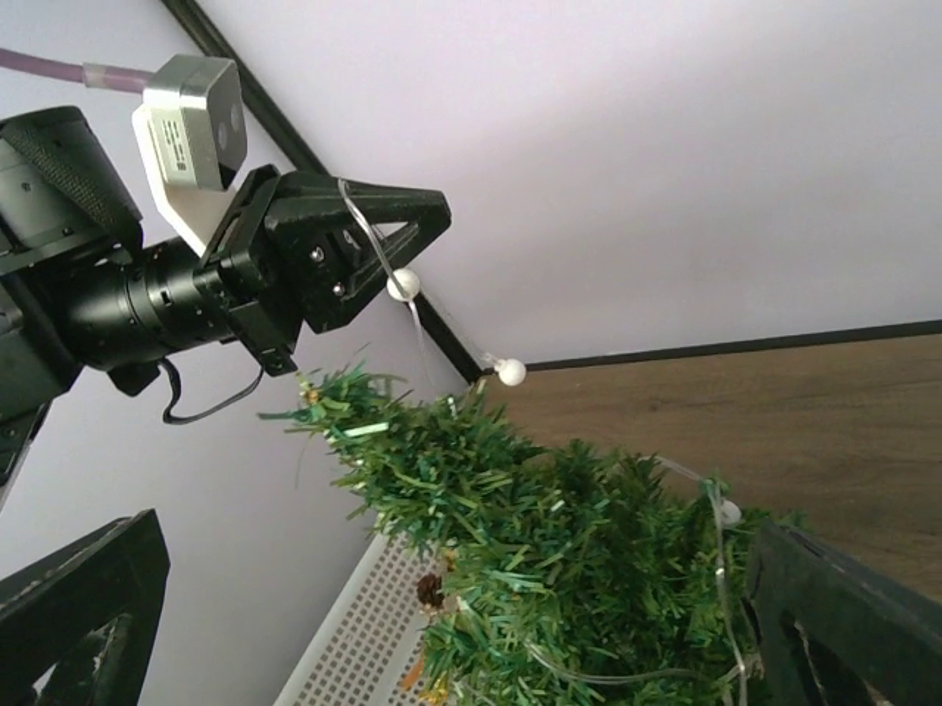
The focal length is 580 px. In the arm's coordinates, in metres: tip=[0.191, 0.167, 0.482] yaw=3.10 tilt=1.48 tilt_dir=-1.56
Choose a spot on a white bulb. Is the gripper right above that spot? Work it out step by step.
White bulb: pixel (406, 278)
Where the gripper would land: below the picture
Error right in the picture ≈ -0.047 m
Error up in the picture ≈ 0.195 m
Picture right, in the arm's axes = (cos(yaw), sin(yaw)) = (cos(3.10), sin(3.10)) = (-0.999, 0.042)
Picture up, in the arm's axes = (-sin(yaw), cos(yaw)) = (-0.042, -0.999)
Move = error right × picture right + error up × picture up = -0.047 × (-0.999, 0.042) + 0.195 × (-0.042, -0.999) = (0.039, -0.197) m
New position = tip + move = (0.191, 0.167) + (0.039, -0.197) = (0.230, -0.030) m
Distance to move = √(0.039² + (-0.197)²) = 0.201 m
Lined up (within 0.02 m)? 0.201 ≥ 0.02, so no
